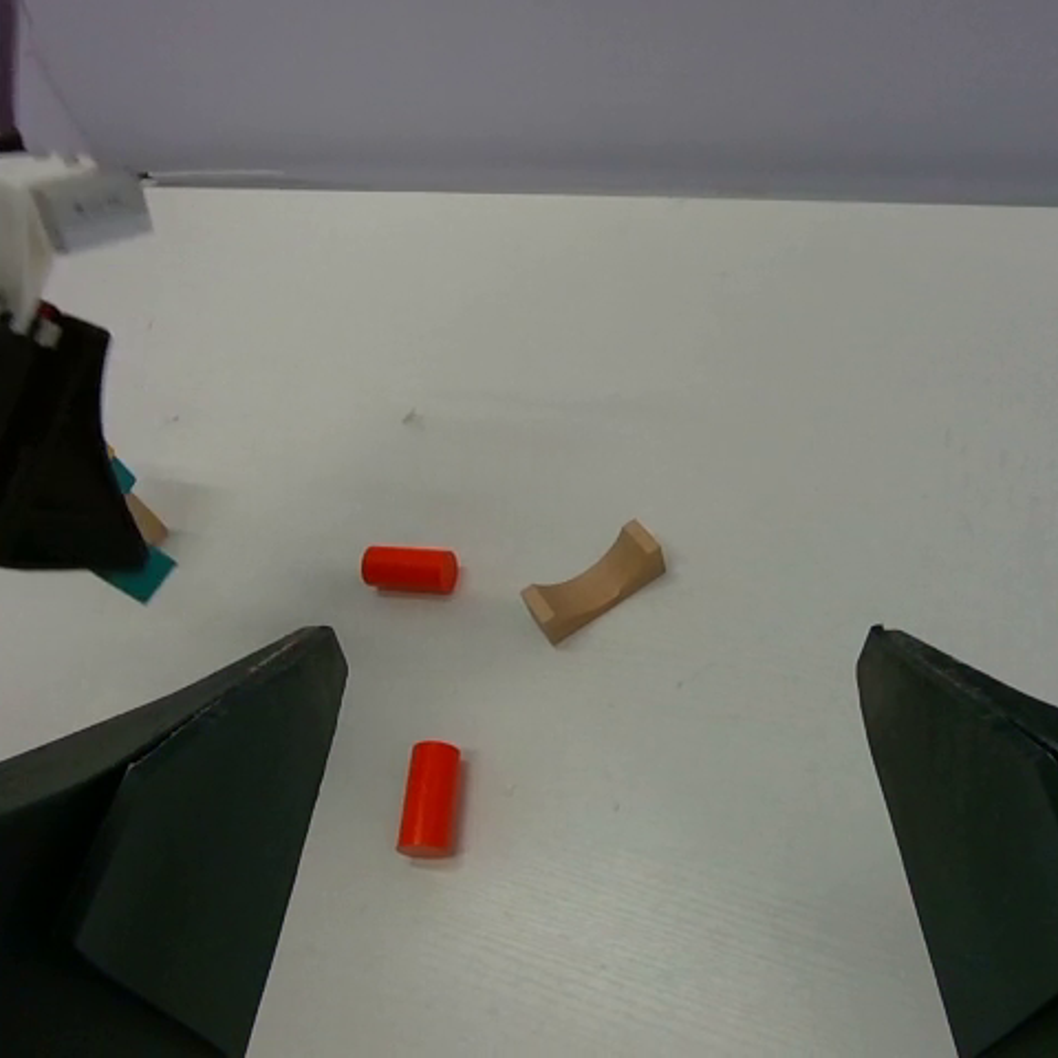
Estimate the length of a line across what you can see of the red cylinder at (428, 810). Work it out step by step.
Real size ≈ 5.1 cm
Opposite edges: (424, 855), (435, 741)
Apparent size = sqrt((435 - 424)^2 + (855 - 741)^2) = 115 px
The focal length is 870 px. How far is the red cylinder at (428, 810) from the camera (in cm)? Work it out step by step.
Distance from the camera = focal length * real size / apparent size = 870 * 5.1 / 115 = 38.6 cm
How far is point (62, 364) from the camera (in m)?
0.32
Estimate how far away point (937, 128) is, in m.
0.63
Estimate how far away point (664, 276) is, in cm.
62.5
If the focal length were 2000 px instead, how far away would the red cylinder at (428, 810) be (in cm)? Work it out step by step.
Distance from the camera = focal length * real size / apparent size = 2000 * 5.1 / 115 = 88.7 cm
